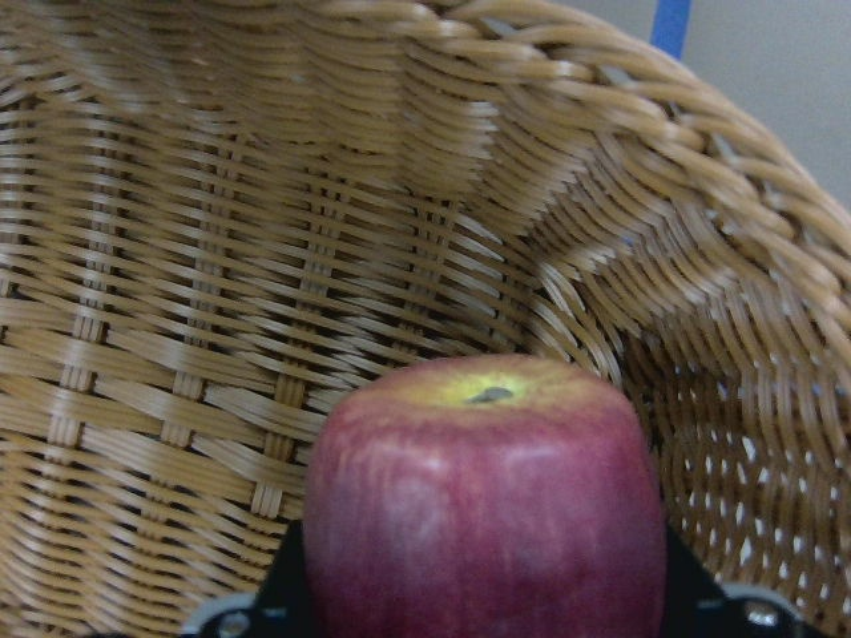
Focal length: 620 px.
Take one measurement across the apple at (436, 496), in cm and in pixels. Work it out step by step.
Actual span ≈ 7.5 cm
Opposite edges: (306, 496), (658, 496)
Span in the image = 658 - 306 = 352 px
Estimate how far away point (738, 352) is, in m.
0.158
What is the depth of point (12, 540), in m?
0.199
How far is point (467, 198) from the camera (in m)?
0.180
